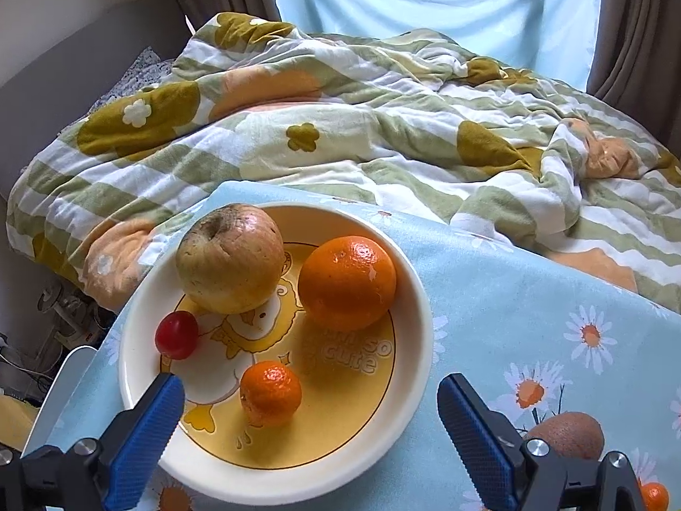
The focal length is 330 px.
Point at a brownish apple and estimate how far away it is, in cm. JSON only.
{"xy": [230, 258], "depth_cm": 17.9}
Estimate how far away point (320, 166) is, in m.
0.583
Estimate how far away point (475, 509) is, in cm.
14.2
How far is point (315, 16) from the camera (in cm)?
107.3
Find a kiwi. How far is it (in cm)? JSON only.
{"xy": [565, 435], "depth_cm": 12.5}
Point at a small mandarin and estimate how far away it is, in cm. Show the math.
Location: (271, 394)
Edges: (239, 396), (302, 391)
Apparent size = √((302 - 239)² + (396 - 391)²) = 63 px
Real size ≈ 3.3 cm
Depth = focal length · real size / apparent size = 330 · 3.3 / 63 = 17.3 cm
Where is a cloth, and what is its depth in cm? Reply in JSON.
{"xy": [549, 308], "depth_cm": 19.6}
